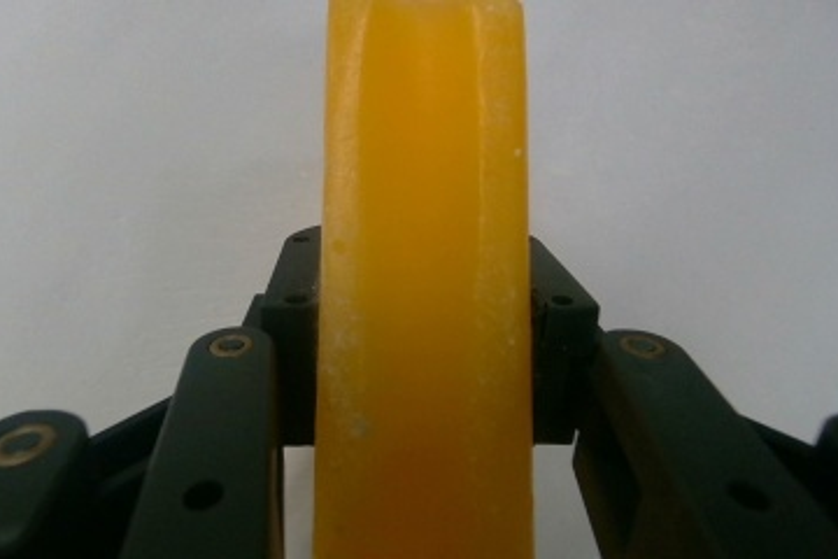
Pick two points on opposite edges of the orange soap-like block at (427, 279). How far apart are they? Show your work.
True size ~ 3.3 cm
Edge pixels: (322, 279), (527, 279)
Size in the image = 527 - 322 = 205 px
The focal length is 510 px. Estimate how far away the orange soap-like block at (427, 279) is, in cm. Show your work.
Depth = focal length * true size / size in the image = 510 * 3.3 / 205 = 8.2 cm
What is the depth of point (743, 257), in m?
0.14
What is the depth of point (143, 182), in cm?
14.0
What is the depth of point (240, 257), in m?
0.14
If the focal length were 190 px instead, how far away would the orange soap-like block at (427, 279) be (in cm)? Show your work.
Depth = focal length * true size / size in the image = 190 * 3.3 / 205 = 3.1 cm
